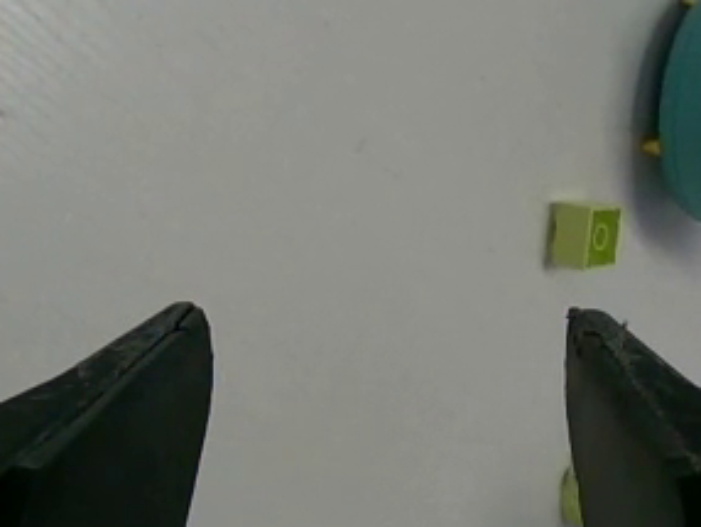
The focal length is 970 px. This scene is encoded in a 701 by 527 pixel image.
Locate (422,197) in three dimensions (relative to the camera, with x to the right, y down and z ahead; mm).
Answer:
(31, -28, 401)

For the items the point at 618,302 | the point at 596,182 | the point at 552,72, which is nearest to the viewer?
the point at 552,72

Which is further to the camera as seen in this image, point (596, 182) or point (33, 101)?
point (596, 182)

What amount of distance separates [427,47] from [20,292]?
18.8 centimetres

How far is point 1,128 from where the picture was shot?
269 mm

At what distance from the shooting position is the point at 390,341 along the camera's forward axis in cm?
40.4

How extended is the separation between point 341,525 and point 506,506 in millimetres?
125

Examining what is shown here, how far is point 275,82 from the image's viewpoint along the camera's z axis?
0.33m

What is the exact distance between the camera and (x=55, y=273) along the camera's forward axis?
28.9cm

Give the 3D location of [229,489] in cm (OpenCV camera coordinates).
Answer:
(-4.3, 8.1, 35.5)

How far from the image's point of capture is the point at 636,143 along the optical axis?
52.5 cm

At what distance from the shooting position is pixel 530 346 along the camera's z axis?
483 mm

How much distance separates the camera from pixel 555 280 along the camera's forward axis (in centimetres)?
48.9

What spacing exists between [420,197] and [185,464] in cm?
27.5

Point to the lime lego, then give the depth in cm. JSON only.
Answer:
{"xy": [584, 231], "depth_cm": 46.3}

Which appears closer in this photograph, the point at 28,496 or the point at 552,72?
the point at 28,496

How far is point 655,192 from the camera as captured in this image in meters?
0.55

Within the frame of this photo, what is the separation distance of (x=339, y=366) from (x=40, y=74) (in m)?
0.17
